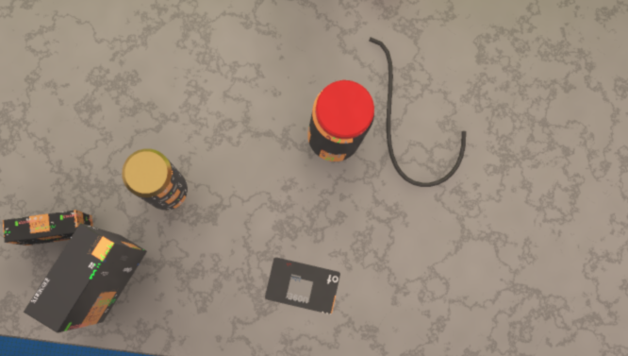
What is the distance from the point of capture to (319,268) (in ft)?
2.665

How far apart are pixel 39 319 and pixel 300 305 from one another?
31.1cm

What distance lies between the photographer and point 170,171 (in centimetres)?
69.0

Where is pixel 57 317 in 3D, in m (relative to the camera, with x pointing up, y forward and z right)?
(-0.136, 0.622, -0.250)

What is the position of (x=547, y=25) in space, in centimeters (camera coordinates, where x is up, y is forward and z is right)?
(20.3, 88.1, 31.0)

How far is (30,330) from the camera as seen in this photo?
781mm

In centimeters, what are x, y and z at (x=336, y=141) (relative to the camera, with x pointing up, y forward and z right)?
(4.0, 71.8, 2.4)

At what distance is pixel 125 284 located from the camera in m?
0.792

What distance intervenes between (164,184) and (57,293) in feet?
0.501

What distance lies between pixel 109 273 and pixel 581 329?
0.575 m

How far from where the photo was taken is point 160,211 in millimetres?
813

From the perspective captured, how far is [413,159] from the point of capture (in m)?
0.842

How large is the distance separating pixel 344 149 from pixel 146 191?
0.754 ft

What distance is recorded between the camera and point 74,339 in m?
0.782

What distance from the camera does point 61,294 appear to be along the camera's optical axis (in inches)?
24.64

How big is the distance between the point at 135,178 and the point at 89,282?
0.120 metres

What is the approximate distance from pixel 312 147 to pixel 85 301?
32.8 cm

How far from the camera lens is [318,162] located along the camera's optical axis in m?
0.834
